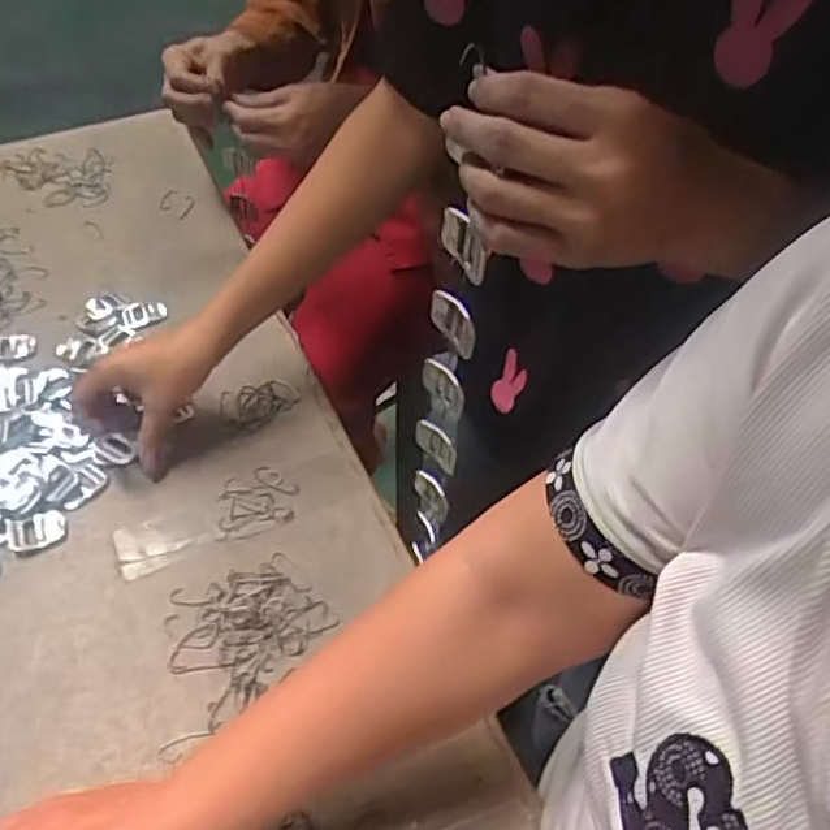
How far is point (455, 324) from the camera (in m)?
0.43
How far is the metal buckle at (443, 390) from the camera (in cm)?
47.7
